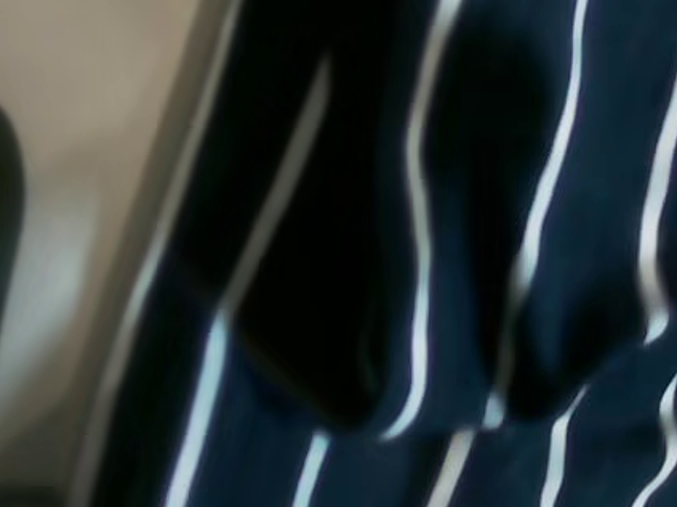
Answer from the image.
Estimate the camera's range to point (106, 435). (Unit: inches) about 4.3 inches
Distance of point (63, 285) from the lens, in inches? about 4.4 inches
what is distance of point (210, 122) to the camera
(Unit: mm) about 117 millimetres
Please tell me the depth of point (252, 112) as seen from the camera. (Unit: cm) about 11.8 centimetres
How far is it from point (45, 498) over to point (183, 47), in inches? about 2.4 inches
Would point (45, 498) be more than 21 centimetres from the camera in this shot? no
